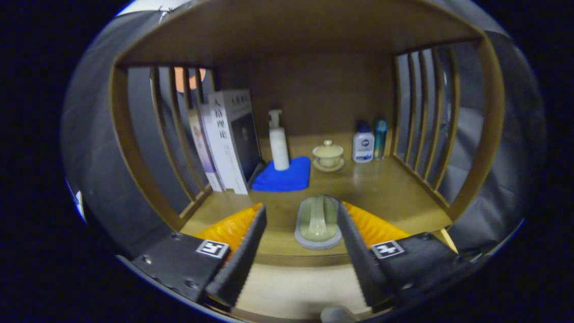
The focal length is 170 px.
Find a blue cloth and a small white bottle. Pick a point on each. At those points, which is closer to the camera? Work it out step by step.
Blue cloth: pixel (288, 180), depth ≈ 38.8 cm
Small white bottle: pixel (363, 138), depth ≈ 44.1 cm
Depths: 38.8 < 44.1
Answer: blue cloth
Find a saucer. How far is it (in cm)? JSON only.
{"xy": [318, 166], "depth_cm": 45.3}
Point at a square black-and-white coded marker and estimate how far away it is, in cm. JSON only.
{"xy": [386, 249], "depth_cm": 5.7}
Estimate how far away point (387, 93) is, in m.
0.423
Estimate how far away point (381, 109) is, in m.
0.442
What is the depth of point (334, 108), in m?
0.448
